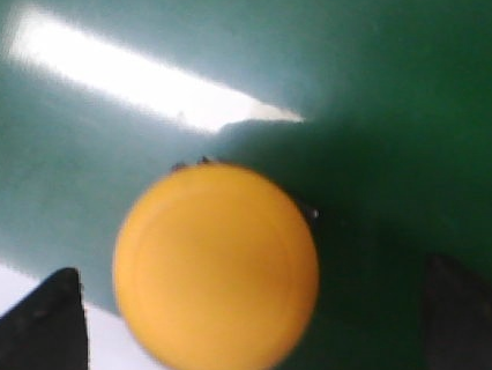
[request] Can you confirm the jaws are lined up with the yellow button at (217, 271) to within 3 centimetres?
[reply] Yes.
